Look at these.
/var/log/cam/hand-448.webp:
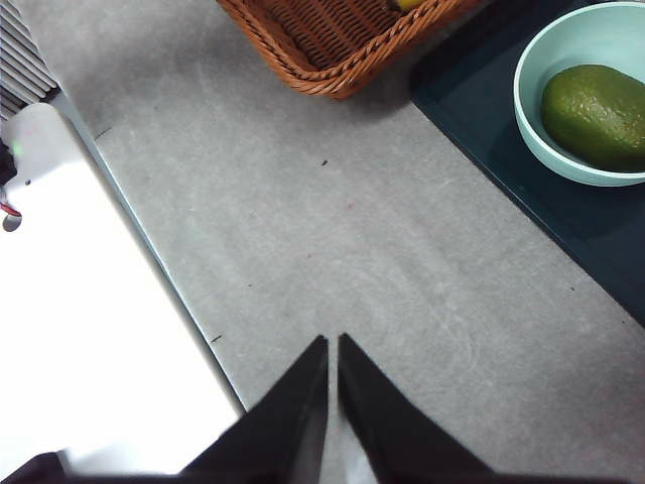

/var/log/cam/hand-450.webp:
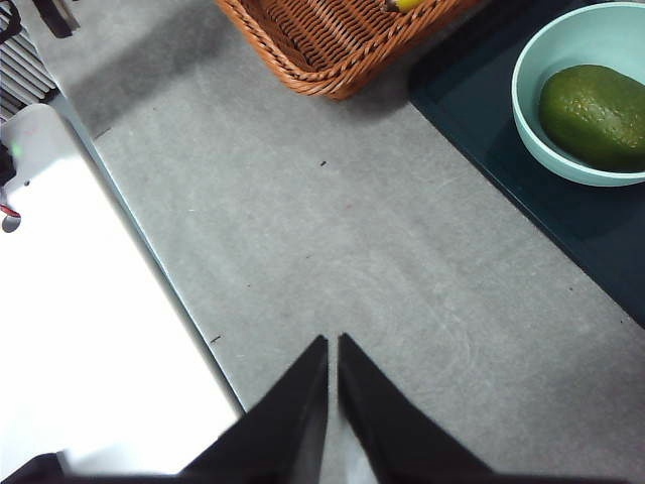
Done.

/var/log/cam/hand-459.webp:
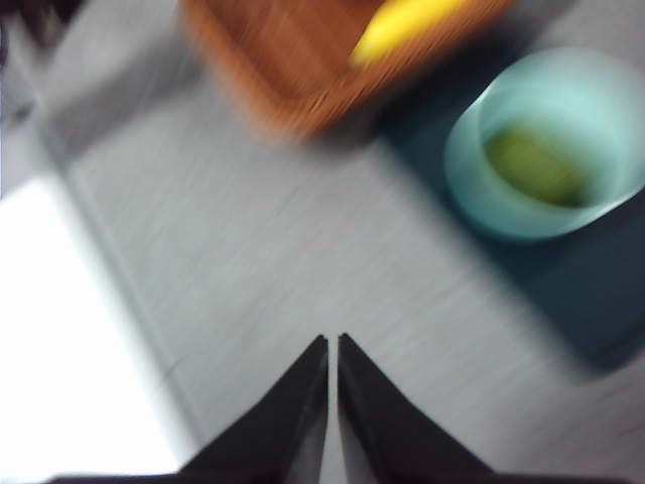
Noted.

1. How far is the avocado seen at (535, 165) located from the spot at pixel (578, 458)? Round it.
0.20m
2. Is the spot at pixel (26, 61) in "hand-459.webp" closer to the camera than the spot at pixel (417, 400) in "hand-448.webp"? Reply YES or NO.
NO
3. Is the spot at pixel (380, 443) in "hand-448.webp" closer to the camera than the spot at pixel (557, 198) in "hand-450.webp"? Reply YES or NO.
YES
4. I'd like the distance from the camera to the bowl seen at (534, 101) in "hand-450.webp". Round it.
0.32m
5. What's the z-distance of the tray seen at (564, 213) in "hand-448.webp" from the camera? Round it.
0.32m
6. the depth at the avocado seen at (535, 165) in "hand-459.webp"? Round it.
0.32m
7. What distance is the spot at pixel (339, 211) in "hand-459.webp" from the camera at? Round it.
0.38m
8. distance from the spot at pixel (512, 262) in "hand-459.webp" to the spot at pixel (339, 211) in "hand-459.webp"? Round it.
0.14m
